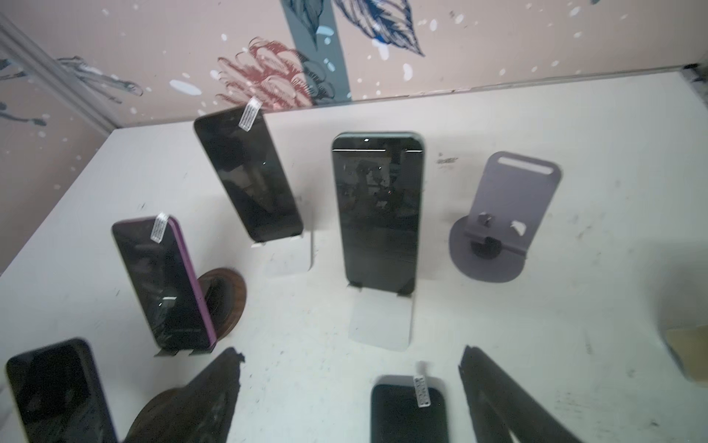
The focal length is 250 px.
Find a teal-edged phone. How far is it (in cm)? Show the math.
Location: (379, 210)
Edge pixels: (339, 214), (420, 214)
Size in pixels = 420 - 339 = 81 px
True size ≈ 7.0 cm
Depth = focal length * true size / size in pixels = 250 * 7.0 / 81 = 21.6 cm
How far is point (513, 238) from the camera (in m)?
0.241
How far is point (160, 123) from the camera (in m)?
0.638
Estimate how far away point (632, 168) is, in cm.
31.3
